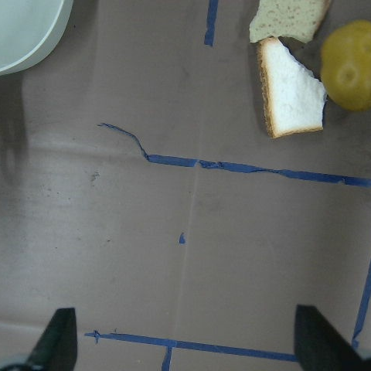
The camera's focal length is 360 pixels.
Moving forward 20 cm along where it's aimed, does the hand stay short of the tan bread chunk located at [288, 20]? Yes
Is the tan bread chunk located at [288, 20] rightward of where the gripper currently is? Yes
